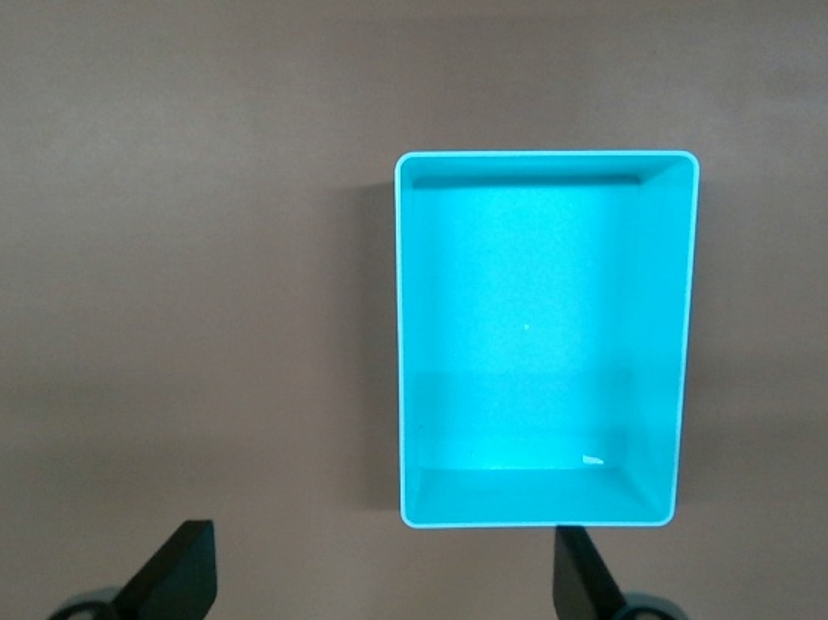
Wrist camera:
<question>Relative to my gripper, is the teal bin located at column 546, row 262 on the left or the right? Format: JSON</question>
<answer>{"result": "right"}</answer>
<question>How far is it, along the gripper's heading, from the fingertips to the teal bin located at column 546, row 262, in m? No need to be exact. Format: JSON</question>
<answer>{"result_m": 0.40}</answer>
